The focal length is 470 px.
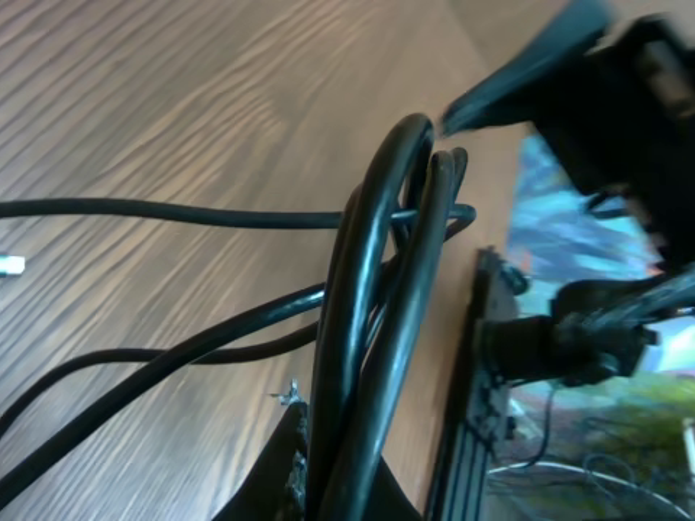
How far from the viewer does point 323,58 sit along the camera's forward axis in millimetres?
479

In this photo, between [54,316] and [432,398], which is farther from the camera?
[432,398]

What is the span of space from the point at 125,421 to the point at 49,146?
159 millimetres

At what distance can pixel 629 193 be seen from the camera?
22.4 centimetres

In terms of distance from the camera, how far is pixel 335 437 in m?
0.065

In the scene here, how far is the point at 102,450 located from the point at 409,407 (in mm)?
268

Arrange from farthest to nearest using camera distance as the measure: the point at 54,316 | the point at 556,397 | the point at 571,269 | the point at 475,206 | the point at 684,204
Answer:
1. the point at 556,397
2. the point at 571,269
3. the point at 475,206
4. the point at 54,316
5. the point at 684,204

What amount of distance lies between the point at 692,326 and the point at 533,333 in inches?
4.96

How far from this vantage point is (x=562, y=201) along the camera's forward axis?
1031 millimetres

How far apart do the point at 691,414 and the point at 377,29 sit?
1.390 meters

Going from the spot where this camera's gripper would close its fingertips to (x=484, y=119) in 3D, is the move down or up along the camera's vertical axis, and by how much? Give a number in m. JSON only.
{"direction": "up", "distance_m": 0.097}

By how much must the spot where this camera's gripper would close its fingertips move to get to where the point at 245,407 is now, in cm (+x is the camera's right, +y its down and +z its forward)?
(-6.2, 6.3, 21.2)

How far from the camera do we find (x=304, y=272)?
0.379 meters

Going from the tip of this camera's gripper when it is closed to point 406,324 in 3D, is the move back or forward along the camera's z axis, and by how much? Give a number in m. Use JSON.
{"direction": "back", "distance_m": 0.028}

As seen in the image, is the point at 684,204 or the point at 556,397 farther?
the point at 556,397

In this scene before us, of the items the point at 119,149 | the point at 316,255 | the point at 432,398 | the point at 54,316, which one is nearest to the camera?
the point at 54,316

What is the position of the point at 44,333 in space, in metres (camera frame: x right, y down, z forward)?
(-0.154, 0.037, 0.232)

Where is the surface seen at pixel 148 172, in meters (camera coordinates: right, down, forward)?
(-0.129, -0.057, 0.299)

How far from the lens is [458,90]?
71.8cm

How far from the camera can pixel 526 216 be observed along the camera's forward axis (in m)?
1.085

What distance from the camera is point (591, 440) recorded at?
156.7cm

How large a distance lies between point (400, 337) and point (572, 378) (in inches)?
16.39

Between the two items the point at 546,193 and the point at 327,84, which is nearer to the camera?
the point at 327,84

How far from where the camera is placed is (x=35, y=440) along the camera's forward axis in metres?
0.217

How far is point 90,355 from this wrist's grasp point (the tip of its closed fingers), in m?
0.201

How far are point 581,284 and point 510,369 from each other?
0.108 meters

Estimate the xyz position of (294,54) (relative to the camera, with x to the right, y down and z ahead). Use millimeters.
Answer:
(-51, -197, 446)
